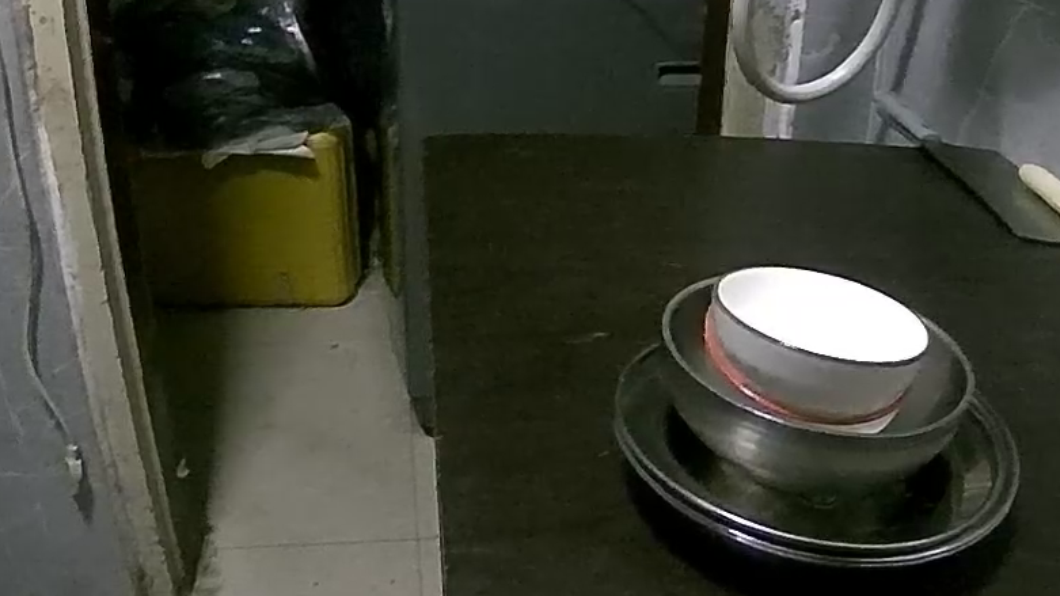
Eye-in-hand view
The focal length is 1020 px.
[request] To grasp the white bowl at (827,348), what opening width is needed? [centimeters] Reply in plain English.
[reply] Edge to edge, the white bowl at (827,348) spans 7.9 centimetres.
